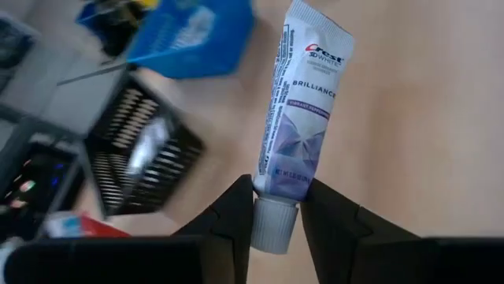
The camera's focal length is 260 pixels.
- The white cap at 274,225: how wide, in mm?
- 15 mm.
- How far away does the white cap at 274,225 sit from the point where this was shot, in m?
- 0.090 m.
